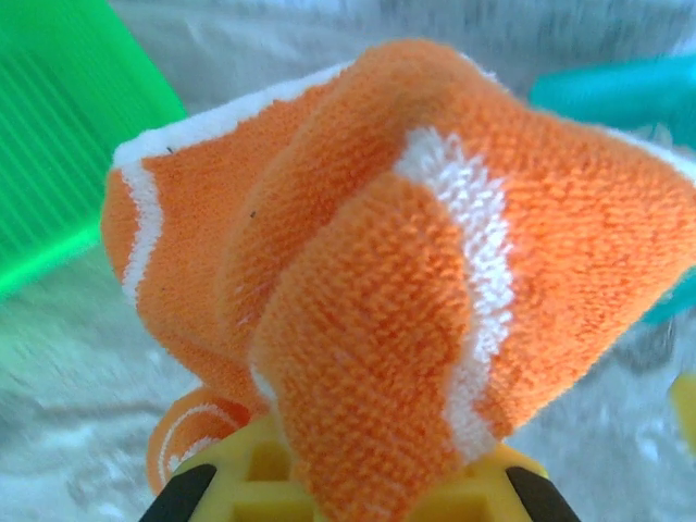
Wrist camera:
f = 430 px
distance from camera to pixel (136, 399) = 34.4 cm
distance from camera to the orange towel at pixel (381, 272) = 5.7 cm
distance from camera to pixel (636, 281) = 6.1 cm
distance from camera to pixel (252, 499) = 5.8 cm
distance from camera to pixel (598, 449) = 46.6 cm
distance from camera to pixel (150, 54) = 41.8 cm
